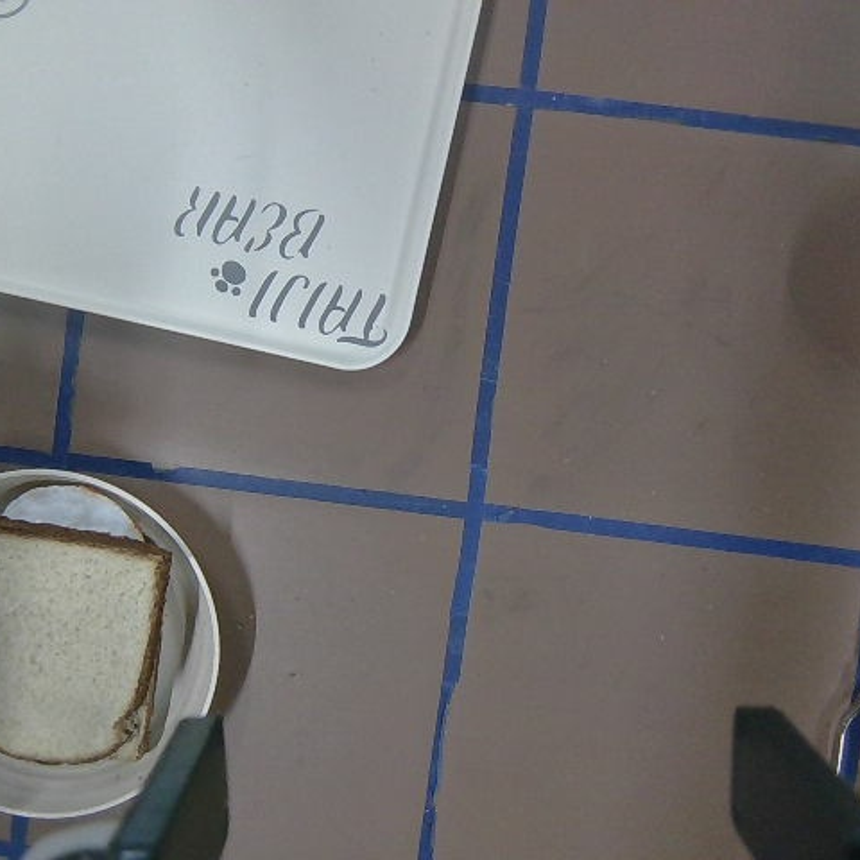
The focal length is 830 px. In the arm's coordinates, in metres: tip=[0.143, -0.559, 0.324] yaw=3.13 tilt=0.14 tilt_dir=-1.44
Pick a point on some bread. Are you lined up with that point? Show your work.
Bread: pixel (60, 613)
Spot straight below the gripper: (446, 542)
Gap right in the picture ≈ -0.210 m
Gap up in the picture ≈ -0.029 m
Picture right, in the arm's axes = (cos(yaw), sin(yaw)) = (cos(3.13), sin(3.13)) = (-1.000, 0.012)
Picture up, in the arm's axes = (-sin(yaw), cos(yaw)) = (-0.012, -1.000)
Move = gap right × picture right + gap up × picture up = -0.210 × (-1.000, 0.012) + (-0.029) × (-0.012, -1.000) = (0.210, 0.026) m
Target = tip + move = (0.143, -0.559) + (0.210, 0.026) = (0.353, -0.533) m
Distance to move = √(0.210² + 0.026²) = 0.212 m
Lined up (within 0.02 m)? 0.212 ≥ 0.02, so no
